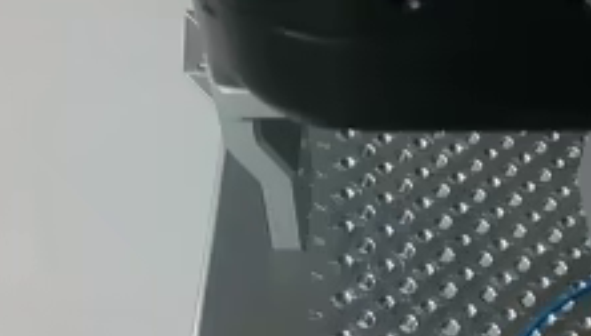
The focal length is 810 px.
[request] Which one's nearer, the spot at pixel [280, 270] or the spot at pixel [179, 164]?
A) the spot at pixel [179, 164]
B) the spot at pixel [280, 270]
[reply] B)
[request] Can you tell how far the spot at pixel [67, 137] is from the camera?
A) 453 mm
B) 264 mm
C) 1334 mm
D) 777 mm
[reply] A)
[request] Depth reading at the spot at pixel [437, 246]?
A) 600 mm
B) 393 mm
[reply] B)
[request] So how far away from us is the spot at pixel [113, 209] in this picture?
A) 908 mm
B) 1929 mm
C) 427 mm
[reply] C)
[request] what's the real distance the spot at pixel [280, 270] to the spot at pixel [437, 246]
A) 38 mm
B) 116 mm
C) 55 mm
D) 79 mm
[reply] D)
